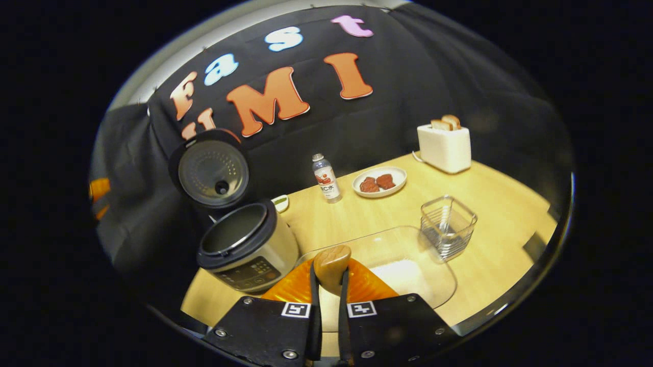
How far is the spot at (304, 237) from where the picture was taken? about 17.8 in
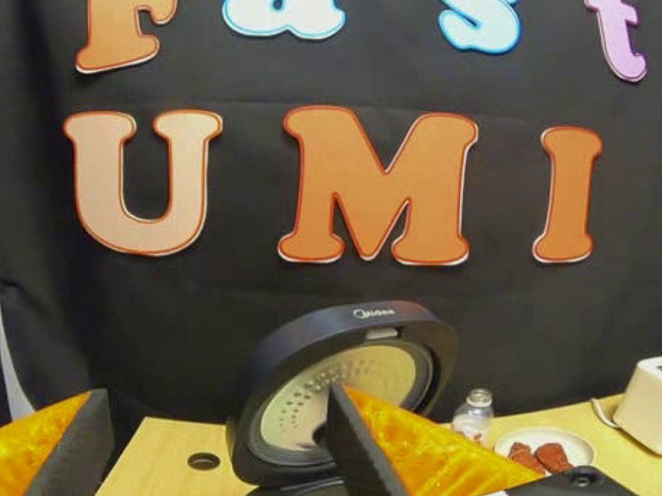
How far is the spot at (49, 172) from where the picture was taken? about 32.2 in
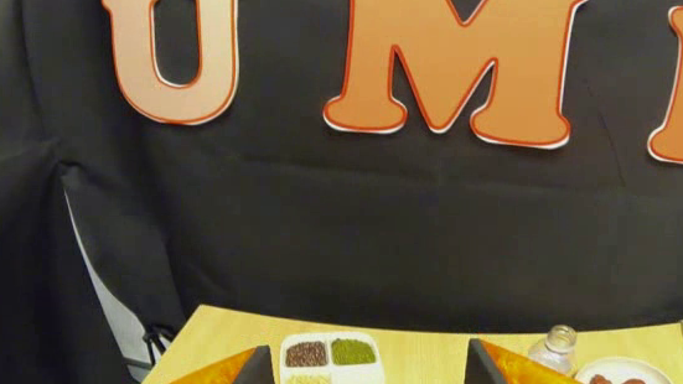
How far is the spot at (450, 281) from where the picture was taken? about 25.4 in
